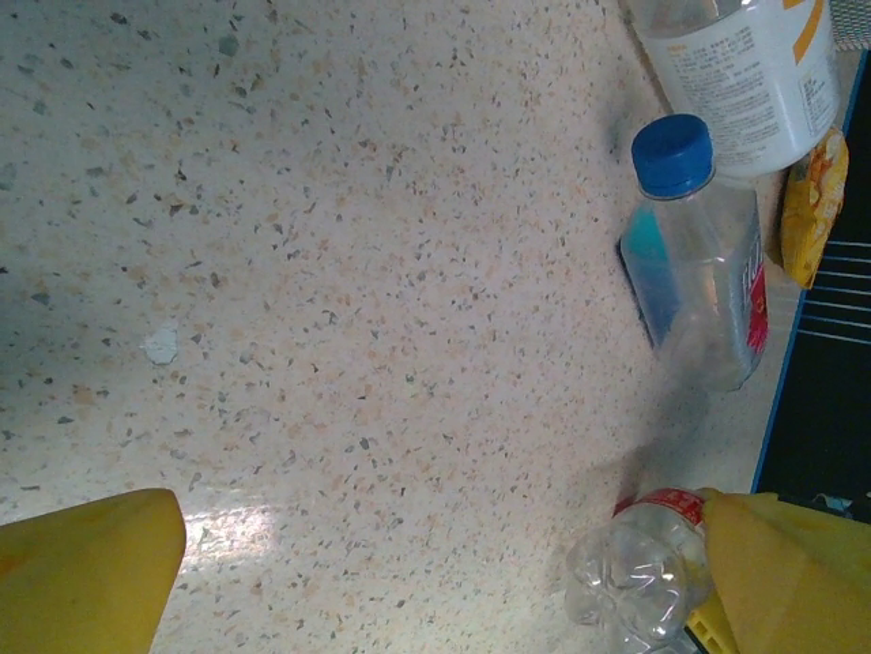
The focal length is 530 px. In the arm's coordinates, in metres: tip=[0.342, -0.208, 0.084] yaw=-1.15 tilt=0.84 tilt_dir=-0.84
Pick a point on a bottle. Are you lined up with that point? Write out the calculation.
Bottle: at (745, 64)
Going straight down, the gripper lands at: (249, 409)
Offset right in the image ≈ 0.184 m
Offset up in the image ≈ 0.104 m
Image right, in the arm's axes = (cos(yaw), sin(yaw)) = (cos(-1.15), sin(-1.15)) = (0.408, -0.913)
Image up, in the arm's axes = (-sin(yaw), cos(yaw)) = (0.913, 0.408)
Move = offset right × image right + offset up × image up = 0.184 × (0.408, -0.913) + 0.104 × (0.913, 0.408) = (0.170, -0.126) m
Target = tip + move = (0.342, -0.208) + (0.170, -0.126) = (0.512, -0.334) m
Length of the move = √(0.170² + (-0.126)²) = 0.212 m
Lined up (within 0.02 m)? 0.212 ≥ 0.02, so no
